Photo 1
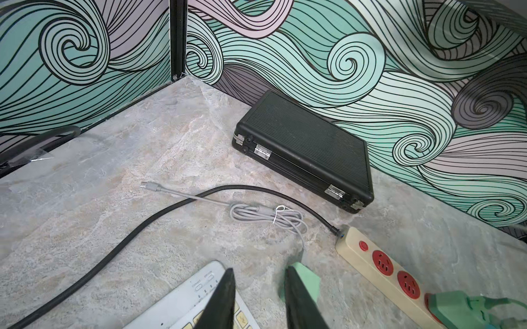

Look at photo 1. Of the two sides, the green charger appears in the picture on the right.
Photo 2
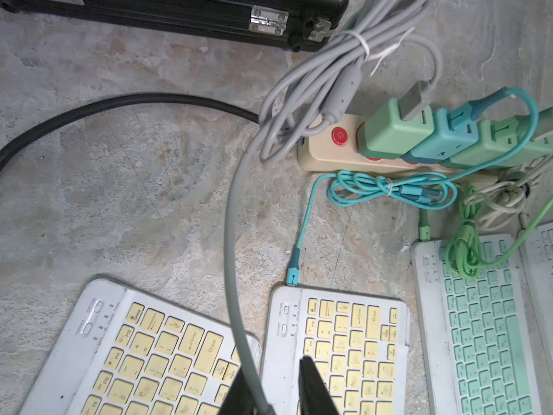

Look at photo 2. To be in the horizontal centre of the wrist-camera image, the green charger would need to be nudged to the left.
